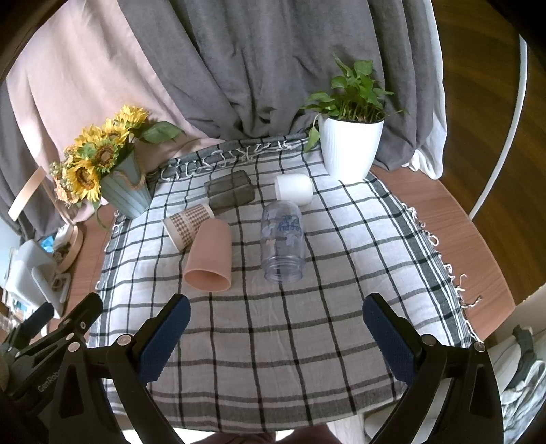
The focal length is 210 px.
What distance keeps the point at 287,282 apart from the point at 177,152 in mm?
481

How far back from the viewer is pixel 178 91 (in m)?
0.423

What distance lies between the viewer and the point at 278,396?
0.708ft

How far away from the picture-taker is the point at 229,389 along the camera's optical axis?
0.226m

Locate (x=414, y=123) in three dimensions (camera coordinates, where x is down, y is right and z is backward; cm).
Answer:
(-24.8, 30.8, -34.8)

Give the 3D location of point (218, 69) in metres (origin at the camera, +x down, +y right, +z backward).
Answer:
(-0.370, -0.129, -0.350)

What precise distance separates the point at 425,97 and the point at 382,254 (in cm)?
36.7

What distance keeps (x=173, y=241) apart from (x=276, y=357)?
25.1cm

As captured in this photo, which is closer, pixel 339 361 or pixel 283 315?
pixel 339 361

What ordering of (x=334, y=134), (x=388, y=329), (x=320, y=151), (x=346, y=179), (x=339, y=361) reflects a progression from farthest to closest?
(x=320, y=151)
(x=346, y=179)
(x=334, y=134)
(x=339, y=361)
(x=388, y=329)

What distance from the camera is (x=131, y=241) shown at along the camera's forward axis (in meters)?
0.417

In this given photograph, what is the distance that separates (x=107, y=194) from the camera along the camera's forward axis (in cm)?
36.9

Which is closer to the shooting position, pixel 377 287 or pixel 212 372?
pixel 212 372

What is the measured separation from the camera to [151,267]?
363 mm

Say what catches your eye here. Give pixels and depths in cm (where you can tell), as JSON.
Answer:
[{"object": "white pot", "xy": [350, 147], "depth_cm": 36.9}, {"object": "checked cloth", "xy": [273, 359], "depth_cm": 25.0}, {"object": "small white cup", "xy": [294, 190], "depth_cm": 37.4}, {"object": "dark box", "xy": [230, 193], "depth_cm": 40.6}, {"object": "clear bottle", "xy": [282, 239]}]

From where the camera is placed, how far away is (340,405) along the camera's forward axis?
0.645 ft

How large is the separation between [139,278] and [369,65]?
2.084ft

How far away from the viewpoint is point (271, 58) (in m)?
0.316
